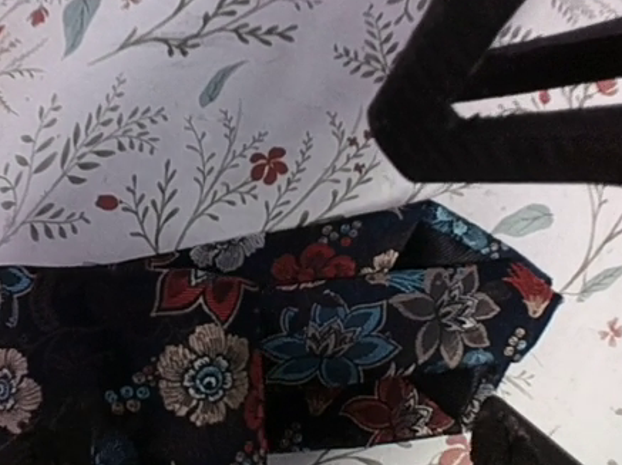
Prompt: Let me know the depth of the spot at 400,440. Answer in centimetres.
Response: about 14.4 cm

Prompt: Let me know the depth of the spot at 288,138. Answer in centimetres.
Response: about 17.2 cm

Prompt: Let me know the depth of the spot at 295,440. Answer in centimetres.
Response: about 14.8 cm

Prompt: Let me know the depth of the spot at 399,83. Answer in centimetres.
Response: about 7.0 cm

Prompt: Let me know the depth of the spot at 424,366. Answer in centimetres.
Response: about 14.0 cm

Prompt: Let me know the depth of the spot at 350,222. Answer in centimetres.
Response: about 15.9 cm

